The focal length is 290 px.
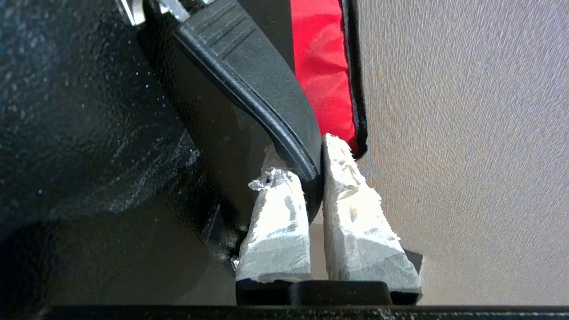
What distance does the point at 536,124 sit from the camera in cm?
21.3

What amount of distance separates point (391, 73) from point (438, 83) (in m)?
0.036

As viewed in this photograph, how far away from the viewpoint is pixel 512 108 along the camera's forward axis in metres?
0.212

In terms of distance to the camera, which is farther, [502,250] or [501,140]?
[502,250]

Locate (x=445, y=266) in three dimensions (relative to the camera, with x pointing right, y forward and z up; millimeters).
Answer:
(188, 339, -125)

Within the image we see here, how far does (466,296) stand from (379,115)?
27.1 cm

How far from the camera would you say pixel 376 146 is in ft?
0.911

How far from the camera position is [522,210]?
0.258 meters

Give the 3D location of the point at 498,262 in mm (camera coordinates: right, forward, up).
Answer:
(227, 304, -107)

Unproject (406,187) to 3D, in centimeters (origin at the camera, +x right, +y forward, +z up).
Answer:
(12.3, 29.2, -2.6)

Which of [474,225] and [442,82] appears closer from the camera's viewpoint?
[442,82]

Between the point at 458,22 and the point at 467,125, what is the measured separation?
8.1cm

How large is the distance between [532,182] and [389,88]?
0.477ft

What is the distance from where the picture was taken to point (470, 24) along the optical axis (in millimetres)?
192

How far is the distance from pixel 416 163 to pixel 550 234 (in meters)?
0.137

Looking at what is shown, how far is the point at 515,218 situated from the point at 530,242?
0.035 m

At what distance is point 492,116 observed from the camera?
221 millimetres

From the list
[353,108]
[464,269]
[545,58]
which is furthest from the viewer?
[464,269]

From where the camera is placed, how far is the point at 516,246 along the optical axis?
284 mm

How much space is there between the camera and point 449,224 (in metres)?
0.299

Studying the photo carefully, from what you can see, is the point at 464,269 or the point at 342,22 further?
the point at 464,269

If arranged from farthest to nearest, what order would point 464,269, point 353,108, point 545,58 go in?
point 464,269 > point 353,108 > point 545,58

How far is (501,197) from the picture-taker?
25.8cm
